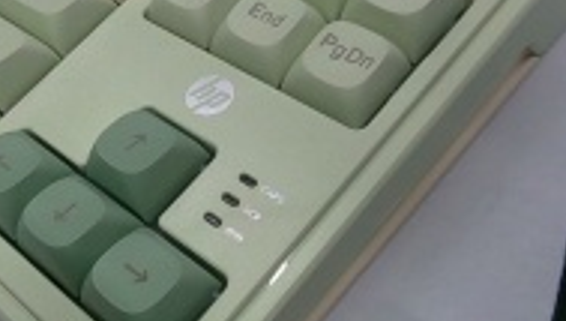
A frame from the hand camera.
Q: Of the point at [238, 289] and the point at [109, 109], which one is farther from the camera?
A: The point at [109, 109]
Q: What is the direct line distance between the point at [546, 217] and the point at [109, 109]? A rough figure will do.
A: 9 cm
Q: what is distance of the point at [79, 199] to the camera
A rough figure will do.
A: 11 cm
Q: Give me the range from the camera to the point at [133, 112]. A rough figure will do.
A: 13 cm
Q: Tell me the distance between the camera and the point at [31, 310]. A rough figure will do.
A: 11 cm
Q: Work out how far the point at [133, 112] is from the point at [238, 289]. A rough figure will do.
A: 4 cm
